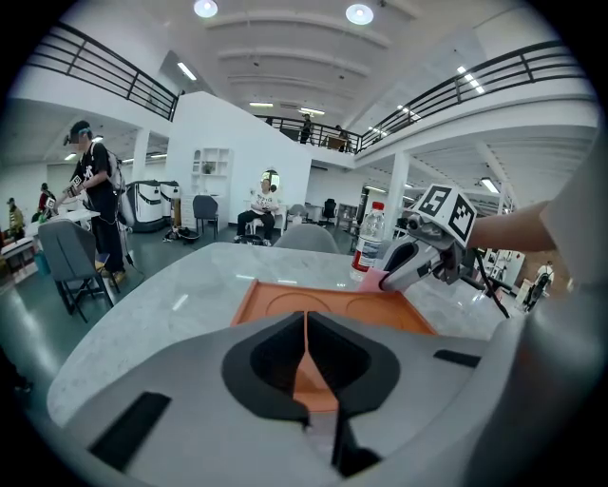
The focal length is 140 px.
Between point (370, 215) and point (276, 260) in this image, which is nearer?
point (370, 215)

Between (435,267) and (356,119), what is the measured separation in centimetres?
684.3

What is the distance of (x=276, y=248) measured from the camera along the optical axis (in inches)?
21.77

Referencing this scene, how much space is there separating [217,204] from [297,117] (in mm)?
5567

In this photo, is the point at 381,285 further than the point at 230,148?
No

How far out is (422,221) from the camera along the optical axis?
0.646 ft

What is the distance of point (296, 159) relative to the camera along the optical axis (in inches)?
124.27

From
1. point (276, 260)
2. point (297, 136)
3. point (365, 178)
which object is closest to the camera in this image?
point (276, 260)

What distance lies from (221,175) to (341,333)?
12.511 ft

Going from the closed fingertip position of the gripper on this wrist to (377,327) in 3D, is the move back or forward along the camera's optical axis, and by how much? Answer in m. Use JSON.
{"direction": "back", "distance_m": 0.038}

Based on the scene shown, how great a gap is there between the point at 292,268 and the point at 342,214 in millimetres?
5807

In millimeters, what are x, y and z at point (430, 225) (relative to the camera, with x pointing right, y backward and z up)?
(201, -182, 25)

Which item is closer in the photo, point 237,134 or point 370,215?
point 370,215

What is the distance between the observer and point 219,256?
41.2cm

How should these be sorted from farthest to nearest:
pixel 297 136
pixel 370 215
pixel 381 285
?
pixel 297 136
pixel 370 215
pixel 381 285

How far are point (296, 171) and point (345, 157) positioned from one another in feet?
7.576

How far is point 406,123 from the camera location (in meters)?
2.339

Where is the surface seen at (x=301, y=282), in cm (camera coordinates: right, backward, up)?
(-0.5, -35.5, -10.5)

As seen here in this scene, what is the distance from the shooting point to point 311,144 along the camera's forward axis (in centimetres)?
440.2

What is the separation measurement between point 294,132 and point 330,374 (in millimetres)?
5733

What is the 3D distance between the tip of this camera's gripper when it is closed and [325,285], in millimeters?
257

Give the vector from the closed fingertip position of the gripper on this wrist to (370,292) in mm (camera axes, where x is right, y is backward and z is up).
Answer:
(104, -108, -31)

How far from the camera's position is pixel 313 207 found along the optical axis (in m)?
5.691

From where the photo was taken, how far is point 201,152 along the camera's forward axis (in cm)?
265.5

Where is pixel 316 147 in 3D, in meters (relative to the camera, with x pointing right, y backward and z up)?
(0.440, -4.207, 3.070)

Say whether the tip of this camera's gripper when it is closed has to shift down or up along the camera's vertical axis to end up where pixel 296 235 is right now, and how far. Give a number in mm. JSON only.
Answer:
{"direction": "up", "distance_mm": 87}

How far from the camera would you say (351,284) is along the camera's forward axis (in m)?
0.376
